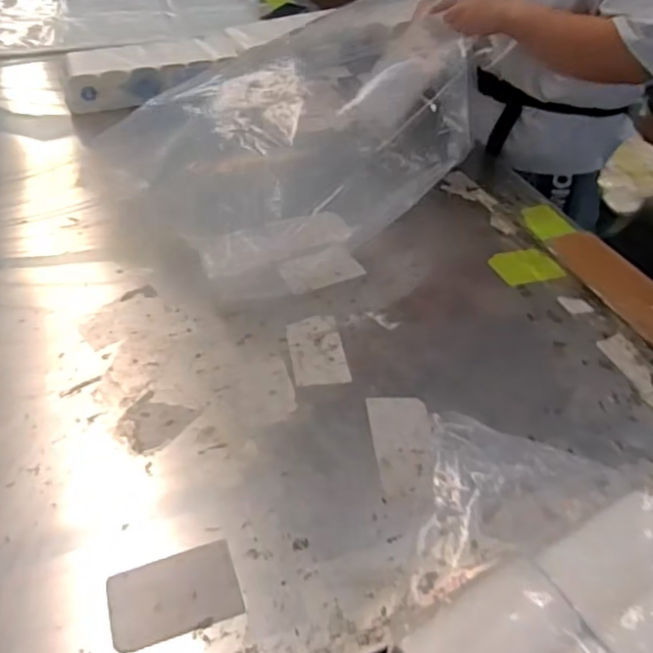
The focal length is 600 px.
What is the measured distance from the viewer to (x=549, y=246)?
1.034 metres

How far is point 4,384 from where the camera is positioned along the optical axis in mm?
773

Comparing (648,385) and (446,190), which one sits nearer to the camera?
(648,385)

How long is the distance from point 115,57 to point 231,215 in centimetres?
53.2

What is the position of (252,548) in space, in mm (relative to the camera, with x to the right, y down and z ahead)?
(-82, 229, 664)

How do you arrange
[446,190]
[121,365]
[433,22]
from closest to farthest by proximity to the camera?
[121,365], [433,22], [446,190]

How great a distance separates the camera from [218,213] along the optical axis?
989 millimetres

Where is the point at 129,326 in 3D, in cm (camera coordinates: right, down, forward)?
(-28.6, -0.1, 84.7)

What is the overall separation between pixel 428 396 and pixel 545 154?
0.633 m

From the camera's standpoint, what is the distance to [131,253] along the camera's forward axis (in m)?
0.945

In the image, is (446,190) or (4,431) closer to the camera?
(4,431)

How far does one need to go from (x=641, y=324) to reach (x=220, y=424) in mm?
611

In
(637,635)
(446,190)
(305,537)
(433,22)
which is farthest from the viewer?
(446,190)

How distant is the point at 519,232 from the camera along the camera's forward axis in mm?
1062

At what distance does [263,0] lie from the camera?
1.654 m

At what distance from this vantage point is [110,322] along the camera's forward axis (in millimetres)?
851

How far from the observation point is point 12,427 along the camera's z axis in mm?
735

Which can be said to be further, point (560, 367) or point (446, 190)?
point (446, 190)

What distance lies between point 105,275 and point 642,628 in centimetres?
76.3

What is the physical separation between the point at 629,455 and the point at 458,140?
1.659ft

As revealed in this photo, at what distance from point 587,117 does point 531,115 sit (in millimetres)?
104

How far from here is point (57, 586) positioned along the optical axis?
24.29 inches

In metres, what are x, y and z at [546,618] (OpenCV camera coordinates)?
(0.160, 0.214, 0.513)
